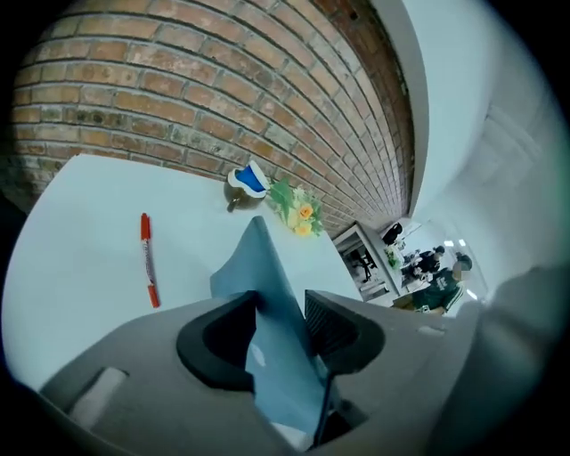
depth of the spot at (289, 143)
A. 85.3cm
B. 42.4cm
B. 42.4cm
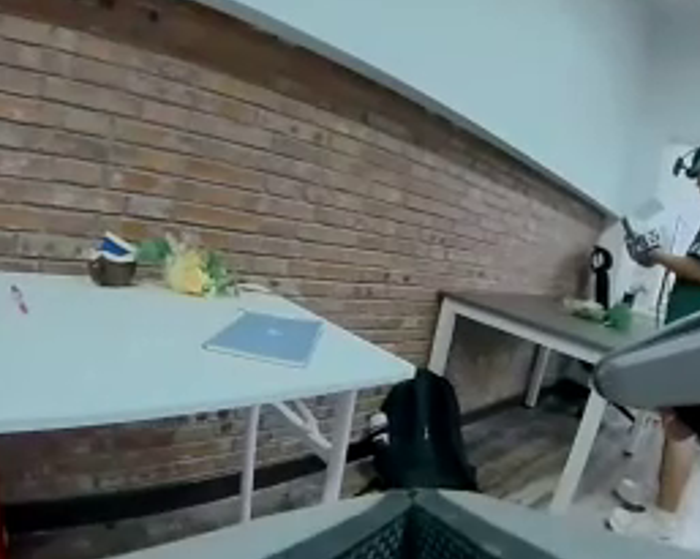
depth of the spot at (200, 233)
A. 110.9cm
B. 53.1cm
A. 110.9cm
